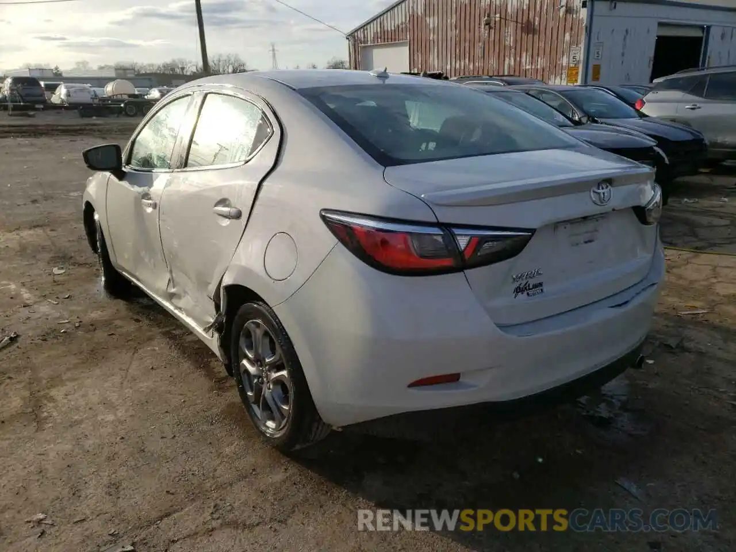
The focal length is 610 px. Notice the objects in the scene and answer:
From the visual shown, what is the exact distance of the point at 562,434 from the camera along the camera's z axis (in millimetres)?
2920

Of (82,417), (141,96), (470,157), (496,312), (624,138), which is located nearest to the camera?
(496,312)

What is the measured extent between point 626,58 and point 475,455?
20.6 meters

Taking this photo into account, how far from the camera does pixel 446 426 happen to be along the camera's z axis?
2.18 meters

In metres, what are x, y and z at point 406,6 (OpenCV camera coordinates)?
(1.55, -10.78, 24.28)

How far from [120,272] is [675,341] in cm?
389

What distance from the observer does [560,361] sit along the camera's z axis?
2.25m

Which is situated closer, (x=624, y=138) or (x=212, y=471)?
(x=212, y=471)

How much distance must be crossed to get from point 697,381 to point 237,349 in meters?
2.53

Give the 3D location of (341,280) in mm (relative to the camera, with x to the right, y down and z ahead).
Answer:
(-94, 15, 2127)

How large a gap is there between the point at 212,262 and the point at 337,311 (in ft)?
3.33

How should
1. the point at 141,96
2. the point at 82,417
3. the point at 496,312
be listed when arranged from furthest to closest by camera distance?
the point at 141,96 → the point at 82,417 → the point at 496,312

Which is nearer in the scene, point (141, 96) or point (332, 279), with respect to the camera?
point (332, 279)

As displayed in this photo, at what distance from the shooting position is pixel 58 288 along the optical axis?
5266 millimetres

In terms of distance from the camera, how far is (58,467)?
277 cm

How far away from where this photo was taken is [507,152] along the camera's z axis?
2652mm

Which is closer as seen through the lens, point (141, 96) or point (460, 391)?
point (460, 391)

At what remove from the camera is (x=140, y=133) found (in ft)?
13.5

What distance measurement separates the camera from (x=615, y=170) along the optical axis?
2.46 meters

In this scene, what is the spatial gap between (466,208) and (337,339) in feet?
2.11

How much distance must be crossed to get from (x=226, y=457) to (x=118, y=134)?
21.1 m

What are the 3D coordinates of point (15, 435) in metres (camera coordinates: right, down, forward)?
(-1.77, 0.80, 3.05)

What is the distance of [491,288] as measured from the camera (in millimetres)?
2090
